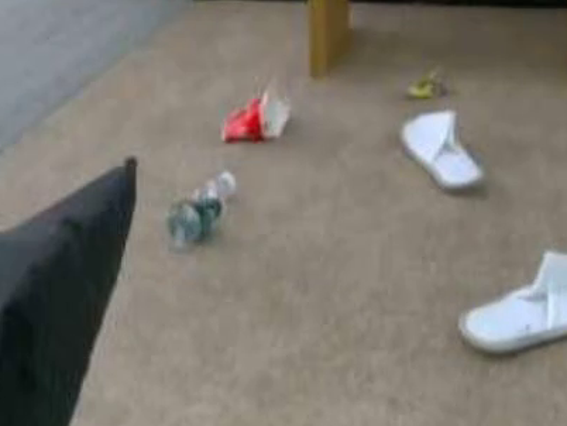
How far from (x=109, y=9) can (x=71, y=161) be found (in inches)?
40.90

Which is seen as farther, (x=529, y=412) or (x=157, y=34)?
(x=157, y=34)

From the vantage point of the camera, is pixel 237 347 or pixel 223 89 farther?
pixel 223 89

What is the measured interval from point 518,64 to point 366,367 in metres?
1.04

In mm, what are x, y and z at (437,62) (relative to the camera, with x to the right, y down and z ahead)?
(391, -285, 1710)

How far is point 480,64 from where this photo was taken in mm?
1690

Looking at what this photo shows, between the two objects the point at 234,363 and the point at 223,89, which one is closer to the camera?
the point at 234,363

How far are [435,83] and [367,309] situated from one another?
2.374 ft

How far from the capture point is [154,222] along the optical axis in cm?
118.1

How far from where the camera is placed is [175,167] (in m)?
1.34

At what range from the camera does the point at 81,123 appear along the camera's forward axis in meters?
1.55

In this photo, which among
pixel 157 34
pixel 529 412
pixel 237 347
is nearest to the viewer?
pixel 529 412

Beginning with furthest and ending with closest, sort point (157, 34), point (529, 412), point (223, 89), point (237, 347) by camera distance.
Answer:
1. point (157, 34)
2. point (223, 89)
3. point (237, 347)
4. point (529, 412)

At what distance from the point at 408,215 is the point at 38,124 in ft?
2.86

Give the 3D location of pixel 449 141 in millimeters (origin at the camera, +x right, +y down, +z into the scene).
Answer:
(310, -100, 1262)

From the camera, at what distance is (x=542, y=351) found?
0.84 m

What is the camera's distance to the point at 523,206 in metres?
1.13

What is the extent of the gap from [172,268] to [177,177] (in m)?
0.27

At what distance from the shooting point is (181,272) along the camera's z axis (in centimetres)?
105.1

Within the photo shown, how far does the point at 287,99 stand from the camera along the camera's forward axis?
1584 mm

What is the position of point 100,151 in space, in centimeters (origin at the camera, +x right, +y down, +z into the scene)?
(-36.8, -9.3, 143.3)

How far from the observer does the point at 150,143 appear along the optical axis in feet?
4.72

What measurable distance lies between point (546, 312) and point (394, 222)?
0.31 metres
